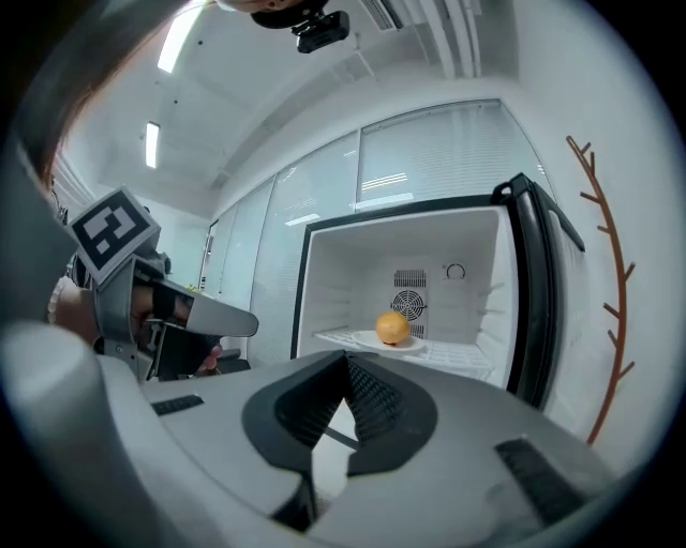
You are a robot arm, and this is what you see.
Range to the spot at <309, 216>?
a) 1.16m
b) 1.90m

a

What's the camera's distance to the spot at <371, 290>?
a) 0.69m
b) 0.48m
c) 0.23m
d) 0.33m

b

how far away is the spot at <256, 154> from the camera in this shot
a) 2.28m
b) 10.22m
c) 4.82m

a

